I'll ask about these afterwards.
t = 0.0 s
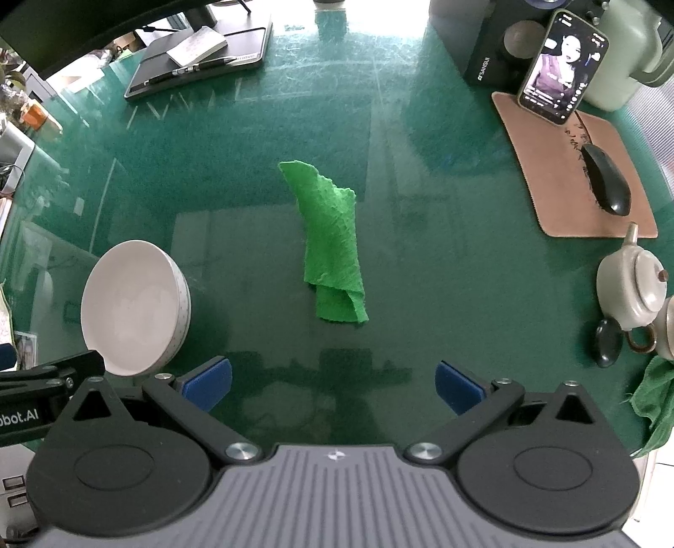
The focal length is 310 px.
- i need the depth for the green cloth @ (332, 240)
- 23.7 centimeters
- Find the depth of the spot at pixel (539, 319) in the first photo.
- 24.6 centimeters
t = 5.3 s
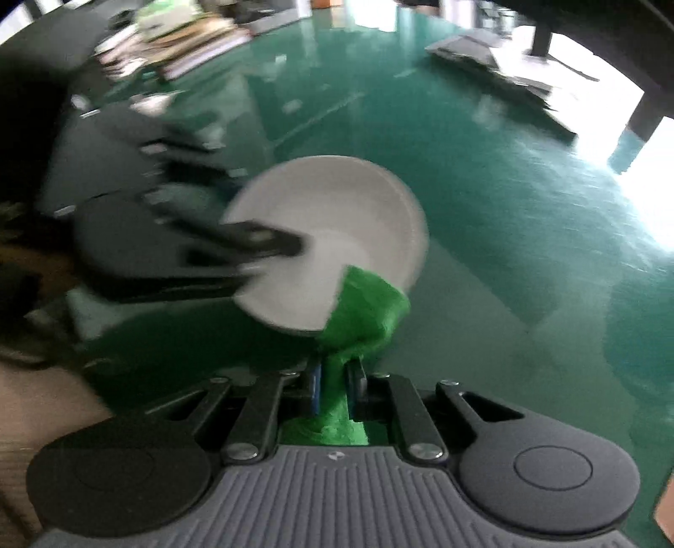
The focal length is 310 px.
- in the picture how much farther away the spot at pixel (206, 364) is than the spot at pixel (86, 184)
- 11.1 centimeters
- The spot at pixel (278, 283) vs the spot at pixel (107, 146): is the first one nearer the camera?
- nope
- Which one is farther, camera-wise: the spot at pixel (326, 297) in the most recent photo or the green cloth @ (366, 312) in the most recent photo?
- the spot at pixel (326, 297) in the most recent photo
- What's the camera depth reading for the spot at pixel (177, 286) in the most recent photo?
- 10.8 centimeters
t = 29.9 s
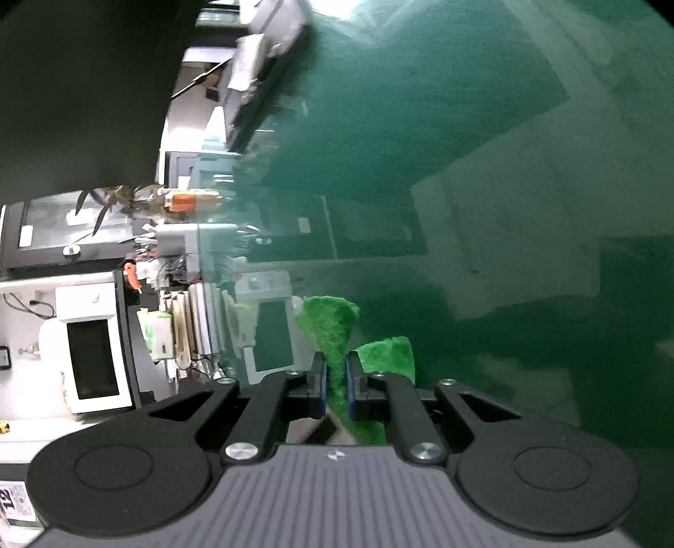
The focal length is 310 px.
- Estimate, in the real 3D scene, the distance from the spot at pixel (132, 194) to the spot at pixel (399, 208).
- 73.5 centimeters
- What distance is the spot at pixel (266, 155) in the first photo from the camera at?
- 29.4 centimeters
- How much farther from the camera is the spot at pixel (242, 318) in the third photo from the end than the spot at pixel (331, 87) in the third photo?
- 4.6 centimeters
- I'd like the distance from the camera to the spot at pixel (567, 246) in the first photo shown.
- 26.0 centimeters
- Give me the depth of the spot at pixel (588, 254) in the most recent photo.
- 9.0 centimeters
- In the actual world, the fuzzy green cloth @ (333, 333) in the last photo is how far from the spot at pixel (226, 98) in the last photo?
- 42.8 centimeters
